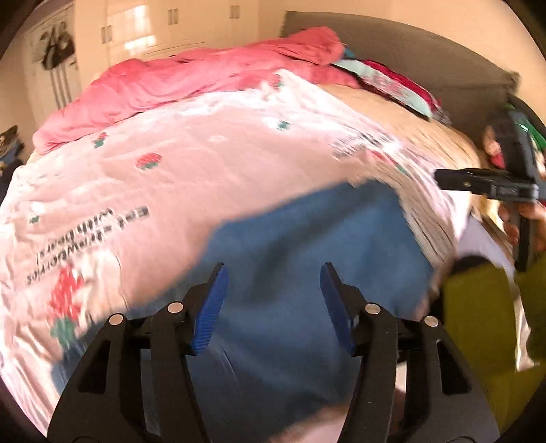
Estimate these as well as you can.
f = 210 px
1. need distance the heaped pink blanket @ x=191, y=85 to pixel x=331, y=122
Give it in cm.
~53.9 centimetres
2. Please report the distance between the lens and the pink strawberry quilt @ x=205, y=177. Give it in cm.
~31.9 centimetres
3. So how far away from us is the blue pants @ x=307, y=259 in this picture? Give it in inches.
~8.2 inches
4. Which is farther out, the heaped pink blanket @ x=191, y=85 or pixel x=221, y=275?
The heaped pink blanket @ x=191, y=85
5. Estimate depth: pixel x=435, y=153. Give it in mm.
~457 millimetres
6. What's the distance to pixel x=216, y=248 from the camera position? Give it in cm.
~20.9 centimetres
